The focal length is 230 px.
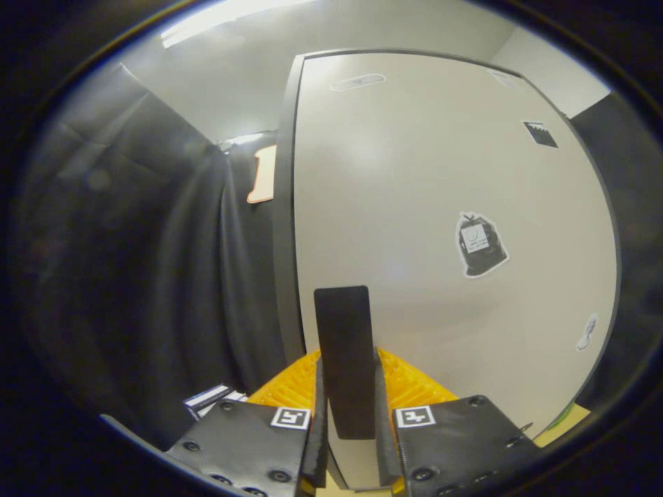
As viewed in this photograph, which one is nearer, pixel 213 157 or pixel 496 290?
pixel 496 290

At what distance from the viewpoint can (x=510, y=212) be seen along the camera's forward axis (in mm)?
155

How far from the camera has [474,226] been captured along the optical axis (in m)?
0.158

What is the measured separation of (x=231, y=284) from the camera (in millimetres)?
782

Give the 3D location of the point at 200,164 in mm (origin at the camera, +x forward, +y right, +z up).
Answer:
(749, -539, 390)

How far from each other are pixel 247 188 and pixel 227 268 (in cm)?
38.0

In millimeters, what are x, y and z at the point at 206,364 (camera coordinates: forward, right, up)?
(616, -466, -463)

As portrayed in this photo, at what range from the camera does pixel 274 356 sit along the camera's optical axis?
70.5 centimetres

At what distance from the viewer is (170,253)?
24.00 inches

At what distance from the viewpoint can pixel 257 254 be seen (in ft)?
2.623

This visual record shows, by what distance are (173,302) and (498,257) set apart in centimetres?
80.7

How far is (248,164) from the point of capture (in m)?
0.914

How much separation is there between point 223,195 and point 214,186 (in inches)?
2.48

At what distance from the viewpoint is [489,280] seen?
0.150m

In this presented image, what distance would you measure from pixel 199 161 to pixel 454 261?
0.960 meters

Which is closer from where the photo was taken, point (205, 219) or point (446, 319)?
point (446, 319)

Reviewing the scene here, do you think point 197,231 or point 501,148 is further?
point 197,231

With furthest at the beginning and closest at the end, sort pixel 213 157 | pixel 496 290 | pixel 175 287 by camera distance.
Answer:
pixel 213 157, pixel 175 287, pixel 496 290

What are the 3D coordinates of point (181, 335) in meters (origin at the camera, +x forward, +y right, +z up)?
(0.572, -0.506, -0.313)

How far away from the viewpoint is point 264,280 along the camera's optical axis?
2.537 ft

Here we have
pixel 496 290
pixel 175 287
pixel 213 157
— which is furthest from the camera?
pixel 213 157

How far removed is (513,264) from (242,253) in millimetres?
815

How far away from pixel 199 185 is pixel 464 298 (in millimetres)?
934
